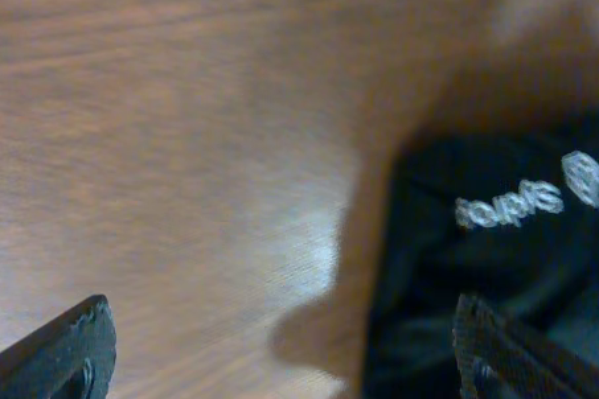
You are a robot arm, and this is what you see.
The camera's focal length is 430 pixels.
**Question:** Please say distance from gripper finger tip until the black garment at (519, 209). Measure in mm. Roughly is fine.
**Answer:** 154 mm

